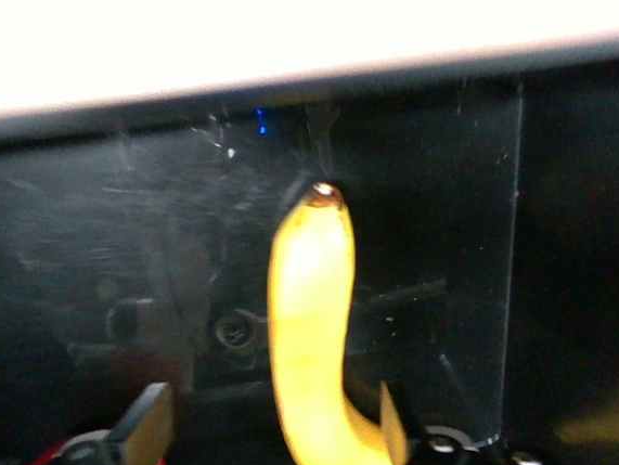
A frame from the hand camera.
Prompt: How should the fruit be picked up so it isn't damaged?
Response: Grip it gently to avoid bruising.

Prompt: The banana at 310,331 from the surface at 601,385, distance? In cm, please. Answer in JSON.
Response: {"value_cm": 13.4}

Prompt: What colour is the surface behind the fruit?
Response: Black

Prompt: Camera distance of the surface at 363,298? In cm, please. Answer in JSON.
Response: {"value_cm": 22.7}

Prompt: Depth comparison between the surface at 448,365 and the surface at 343,121: which is farther? Answer in JSON.
Response: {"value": "surface at 448,365"}

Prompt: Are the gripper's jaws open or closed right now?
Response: The gripper is open, with a wide gap between its jaws.

Prompt: Compute the depth of the banana at 310,331 in camera coordinates. In cm, please. Answer in JSON.
Response: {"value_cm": 18.9}

